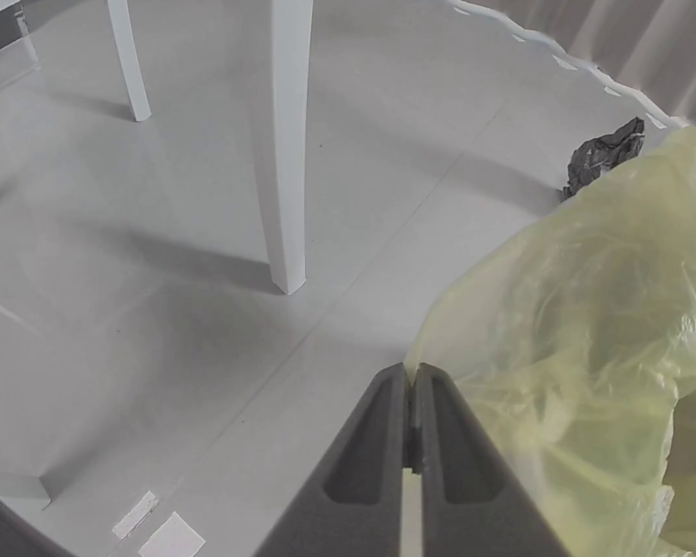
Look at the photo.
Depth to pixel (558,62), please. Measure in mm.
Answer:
778 mm.
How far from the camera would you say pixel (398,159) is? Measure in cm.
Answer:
48.0 cm.
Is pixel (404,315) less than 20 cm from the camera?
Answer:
No.
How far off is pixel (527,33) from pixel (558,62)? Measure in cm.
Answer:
16.9 cm.
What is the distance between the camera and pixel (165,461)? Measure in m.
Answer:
0.281 m.
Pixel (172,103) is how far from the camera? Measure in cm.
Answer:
48.3 cm.
